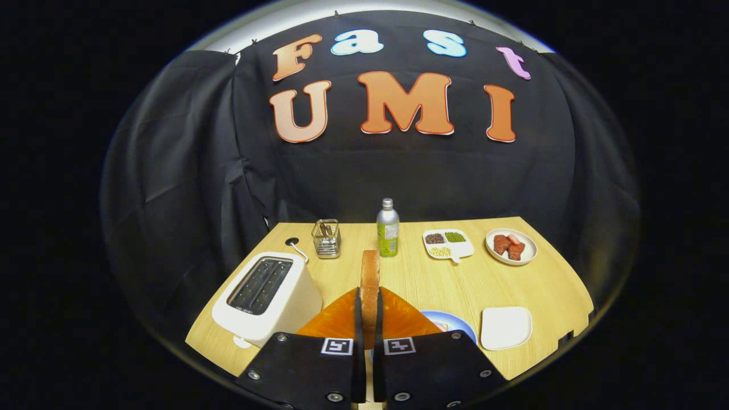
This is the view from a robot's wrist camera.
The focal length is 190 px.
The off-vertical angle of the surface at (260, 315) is 82°.
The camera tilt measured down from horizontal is 25°.
